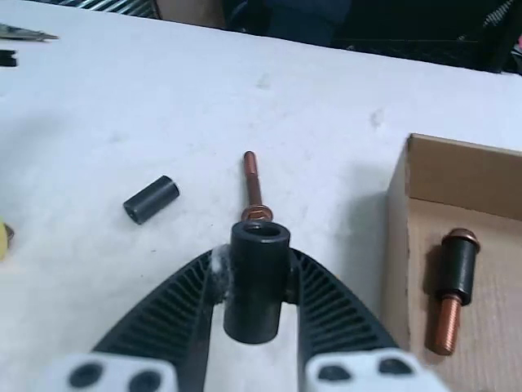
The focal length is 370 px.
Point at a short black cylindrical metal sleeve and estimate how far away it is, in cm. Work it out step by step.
Location: (259, 244)
Edges: (252, 343), (263, 221)
Apparent size = √((263 − 252)² + (343 − 221)²) = 122 px
True size ≈ 4.0 cm
Depth = focal length × true size ÷ apparent size = 370 × 4.0 ÷ 122 = 12.1 cm
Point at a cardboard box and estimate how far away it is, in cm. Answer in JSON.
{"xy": [450, 184], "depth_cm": 24.3}
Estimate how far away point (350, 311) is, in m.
0.097
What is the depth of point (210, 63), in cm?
39.1
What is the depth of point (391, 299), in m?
0.181
